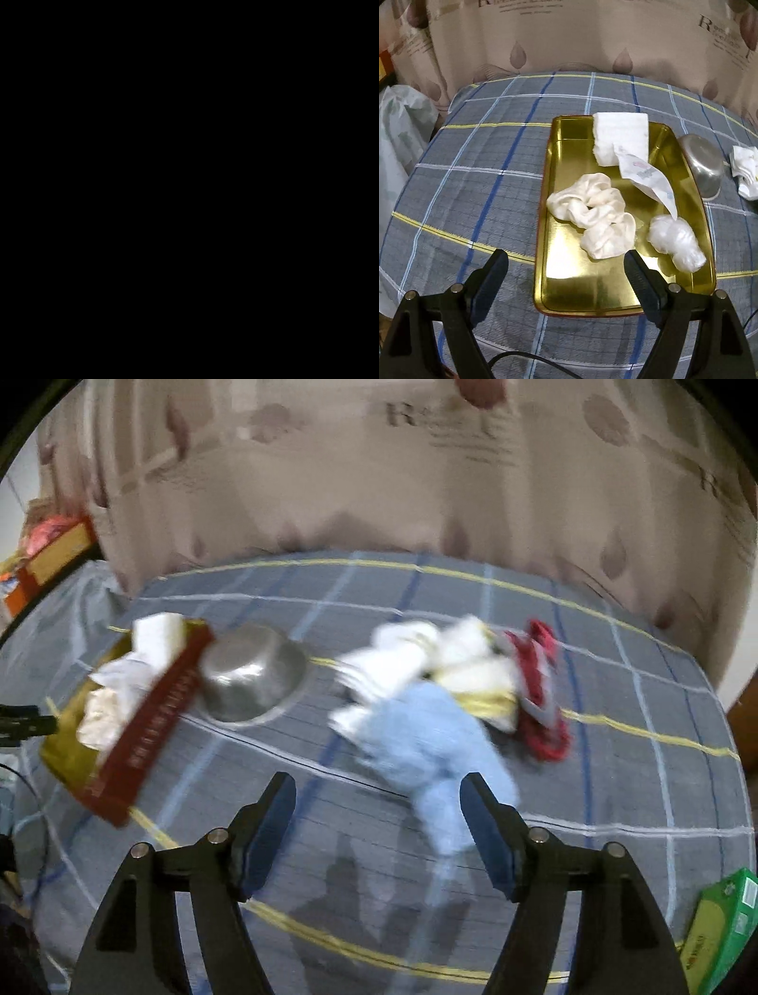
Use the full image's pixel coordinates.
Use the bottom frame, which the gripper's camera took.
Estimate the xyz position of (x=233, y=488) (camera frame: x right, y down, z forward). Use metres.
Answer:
(-0.265, -0.391, 0.382)

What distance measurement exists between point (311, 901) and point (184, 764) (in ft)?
0.53

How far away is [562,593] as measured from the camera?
0.36 meters

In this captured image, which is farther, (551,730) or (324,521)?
(324,521)

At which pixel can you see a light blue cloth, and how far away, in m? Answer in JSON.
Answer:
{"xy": [431, 744], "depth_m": 0.148}

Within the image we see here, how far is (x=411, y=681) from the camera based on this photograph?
218 mm

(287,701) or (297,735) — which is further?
(287,701)

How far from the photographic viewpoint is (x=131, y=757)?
0.599 feet

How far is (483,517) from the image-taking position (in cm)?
34.2

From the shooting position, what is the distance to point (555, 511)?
29.6 cm

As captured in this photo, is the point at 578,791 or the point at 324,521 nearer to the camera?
the point at 578,791

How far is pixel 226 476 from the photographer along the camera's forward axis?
1.182 ft

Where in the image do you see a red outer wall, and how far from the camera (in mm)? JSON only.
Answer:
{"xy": [142, 730], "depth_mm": 197}

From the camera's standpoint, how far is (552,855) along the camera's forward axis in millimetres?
62

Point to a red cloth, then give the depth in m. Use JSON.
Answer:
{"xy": [540, 692], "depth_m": 0.151}

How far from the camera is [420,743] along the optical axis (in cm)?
14.8

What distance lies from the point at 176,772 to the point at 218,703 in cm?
7.5

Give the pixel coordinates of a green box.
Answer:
(720,920)

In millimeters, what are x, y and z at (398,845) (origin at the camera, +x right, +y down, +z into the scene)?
(13, 91, 168)

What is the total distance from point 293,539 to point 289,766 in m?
0.42

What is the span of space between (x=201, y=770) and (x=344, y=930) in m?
0.17
